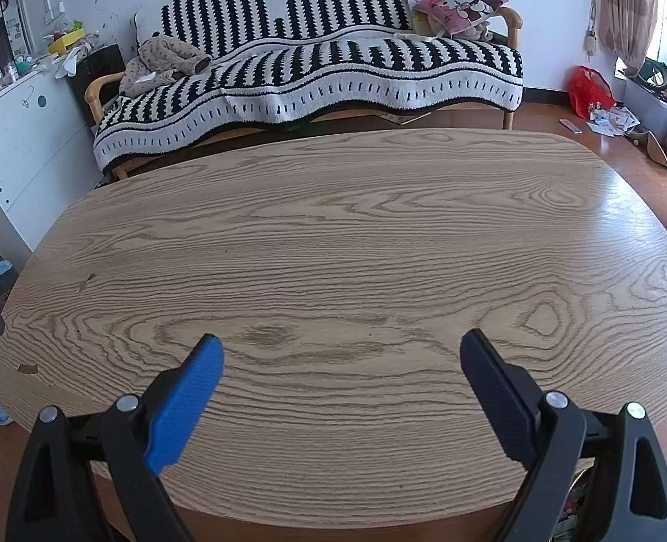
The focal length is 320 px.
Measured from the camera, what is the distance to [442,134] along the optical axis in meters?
0.485

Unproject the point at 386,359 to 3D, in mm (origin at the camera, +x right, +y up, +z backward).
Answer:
(44, -75, -258)

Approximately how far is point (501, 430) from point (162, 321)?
0.336 metres

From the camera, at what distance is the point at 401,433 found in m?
0.216

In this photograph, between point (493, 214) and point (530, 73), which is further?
point (530, 73)

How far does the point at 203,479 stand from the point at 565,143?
2.374 ft

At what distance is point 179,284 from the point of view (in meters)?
0.344

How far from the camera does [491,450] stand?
0.192 metres

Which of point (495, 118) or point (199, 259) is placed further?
point (495, 118)

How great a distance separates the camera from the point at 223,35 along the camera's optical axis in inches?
43.33

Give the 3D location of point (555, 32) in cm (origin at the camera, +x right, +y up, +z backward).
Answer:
(140.5, 148.5, -117.6)

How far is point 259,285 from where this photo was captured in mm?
328

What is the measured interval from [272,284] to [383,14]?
4.632 ft

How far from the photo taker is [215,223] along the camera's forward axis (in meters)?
0.406

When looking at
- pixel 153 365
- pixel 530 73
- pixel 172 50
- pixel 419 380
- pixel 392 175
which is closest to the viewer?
pixel 419 380

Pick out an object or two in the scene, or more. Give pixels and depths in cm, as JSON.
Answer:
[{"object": "red bag", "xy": [590, 92], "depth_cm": 129.7}]

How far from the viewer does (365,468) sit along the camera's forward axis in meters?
0.203

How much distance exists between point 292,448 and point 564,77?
2.445 metres
